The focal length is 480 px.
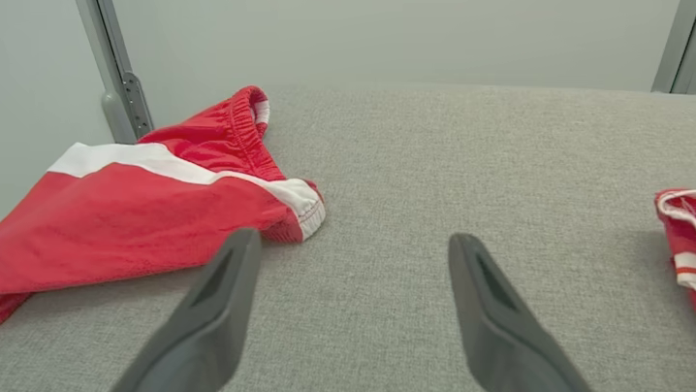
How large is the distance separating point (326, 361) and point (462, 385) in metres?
0.06

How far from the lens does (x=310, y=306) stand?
0.24m

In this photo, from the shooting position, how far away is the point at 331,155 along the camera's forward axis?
1.214 ft

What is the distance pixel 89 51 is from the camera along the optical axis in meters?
0.80

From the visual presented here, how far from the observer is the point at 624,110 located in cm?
42.2

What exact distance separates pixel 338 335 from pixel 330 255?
0.182 feet

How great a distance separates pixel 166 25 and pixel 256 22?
17.9cm

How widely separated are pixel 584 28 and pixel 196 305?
33.60 inches

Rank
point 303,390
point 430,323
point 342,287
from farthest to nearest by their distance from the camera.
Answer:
1. point 342,287
2. point 430,323
3. point 303,390

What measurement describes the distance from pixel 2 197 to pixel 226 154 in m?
0.46

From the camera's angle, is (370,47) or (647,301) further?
(370,47)

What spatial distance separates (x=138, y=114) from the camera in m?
0.97

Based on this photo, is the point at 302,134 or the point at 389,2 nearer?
the point at 302,134

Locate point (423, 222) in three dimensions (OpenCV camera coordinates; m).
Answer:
(0.045, 0.016, 0.291)

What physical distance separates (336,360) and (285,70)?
760 millimetres

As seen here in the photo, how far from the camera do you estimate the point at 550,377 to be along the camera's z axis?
0.07 meters

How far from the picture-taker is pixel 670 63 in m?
0.78

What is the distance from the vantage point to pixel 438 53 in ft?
2.75

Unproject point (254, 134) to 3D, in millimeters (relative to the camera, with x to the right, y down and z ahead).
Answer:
(-71, -46, 360)

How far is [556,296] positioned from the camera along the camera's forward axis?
0.24 meters

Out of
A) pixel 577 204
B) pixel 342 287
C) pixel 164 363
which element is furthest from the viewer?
pixel 577 204

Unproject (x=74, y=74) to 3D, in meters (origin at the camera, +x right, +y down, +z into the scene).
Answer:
(-0.442, -0.197, 0.760)

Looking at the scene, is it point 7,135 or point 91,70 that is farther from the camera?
point 91,70
